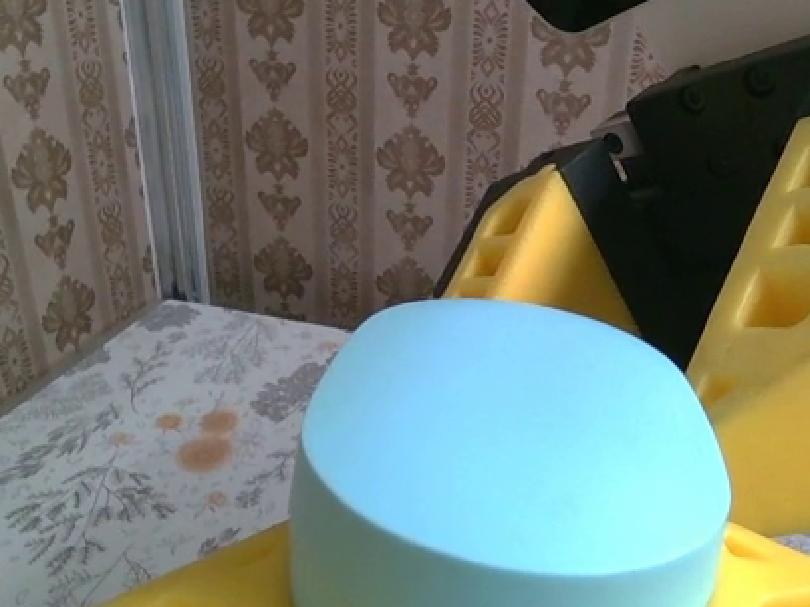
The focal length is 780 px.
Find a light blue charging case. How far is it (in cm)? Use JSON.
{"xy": [509, 488], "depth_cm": 5.9}
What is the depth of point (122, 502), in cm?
52.3
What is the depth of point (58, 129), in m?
0.67
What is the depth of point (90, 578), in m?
0.46
